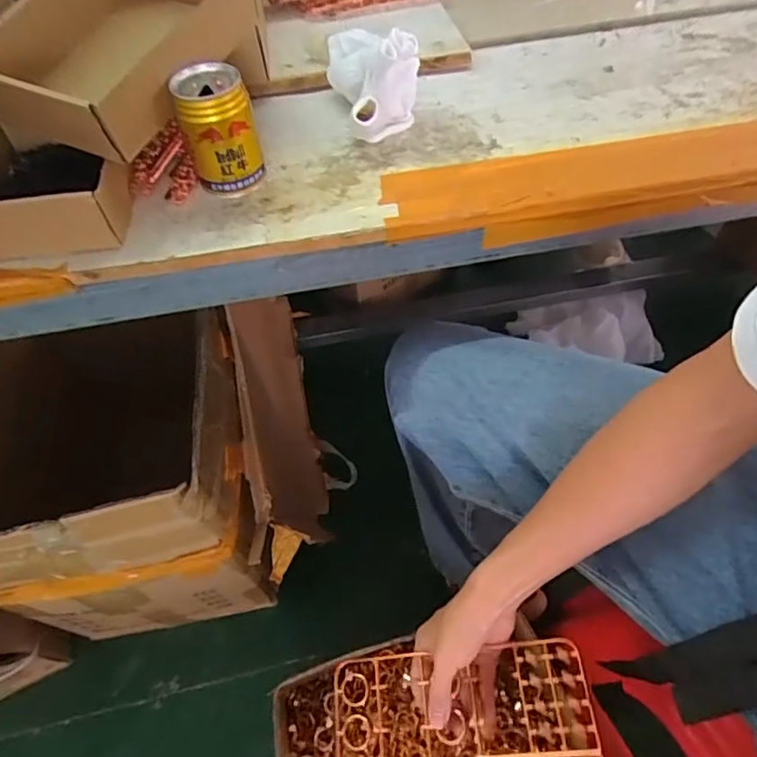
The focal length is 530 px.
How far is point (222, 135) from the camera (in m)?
0.448
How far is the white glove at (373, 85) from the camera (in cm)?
54.0
